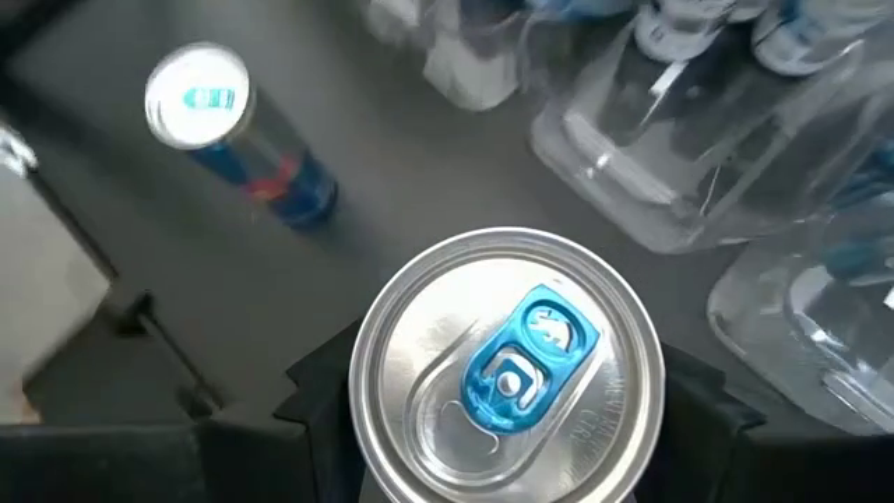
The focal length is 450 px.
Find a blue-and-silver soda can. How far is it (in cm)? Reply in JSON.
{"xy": [213, 116], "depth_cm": 21.6}
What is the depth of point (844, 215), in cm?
31.2
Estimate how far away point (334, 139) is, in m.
0.360
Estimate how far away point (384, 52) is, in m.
0.373
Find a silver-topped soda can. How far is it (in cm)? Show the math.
Position in the image: (507, 379)
Opposite edges: (351, 365), (662, 365)
Apparent size = 662 − 351 = 311 px
Real size ≈ 5.2 cm
Distance from the camera = focal length × real size ÷ apparent size = 450 × 5.2 ÷ 311 = 7.5 cm
